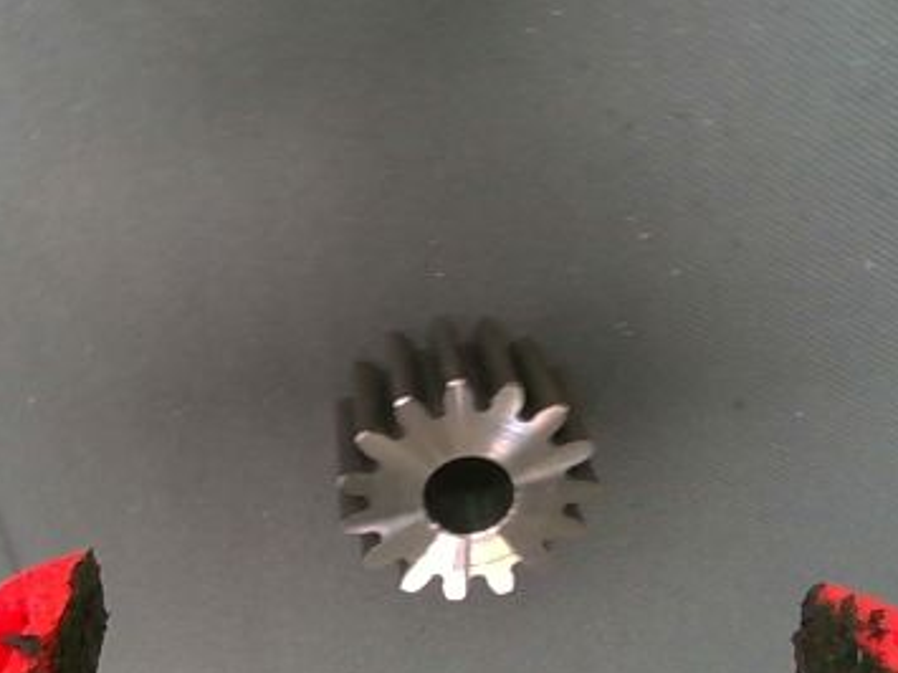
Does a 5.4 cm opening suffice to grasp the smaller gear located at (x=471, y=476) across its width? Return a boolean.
true
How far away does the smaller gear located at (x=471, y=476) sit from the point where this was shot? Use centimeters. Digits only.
18.1
